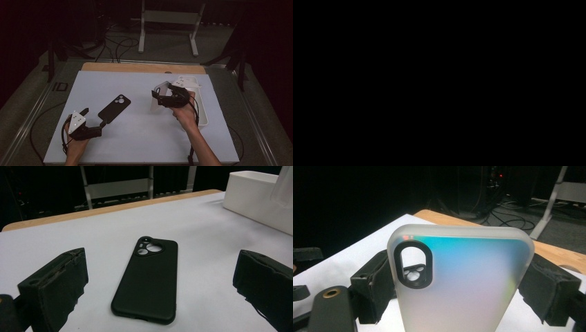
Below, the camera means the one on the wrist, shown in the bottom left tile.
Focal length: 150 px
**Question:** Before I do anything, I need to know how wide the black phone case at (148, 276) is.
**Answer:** The black phone case at (148, 276): about 7.5 centimeters.

